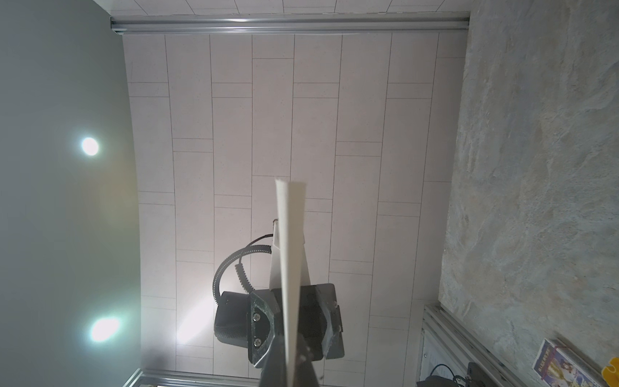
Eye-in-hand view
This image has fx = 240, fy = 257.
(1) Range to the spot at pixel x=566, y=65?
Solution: About 42.3 cm from the camera.
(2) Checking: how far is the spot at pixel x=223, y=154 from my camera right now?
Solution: Looks like 74.4 cm.
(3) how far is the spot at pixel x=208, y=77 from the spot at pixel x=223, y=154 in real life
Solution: It's about 22.0 cm.
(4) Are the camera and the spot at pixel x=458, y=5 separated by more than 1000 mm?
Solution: no
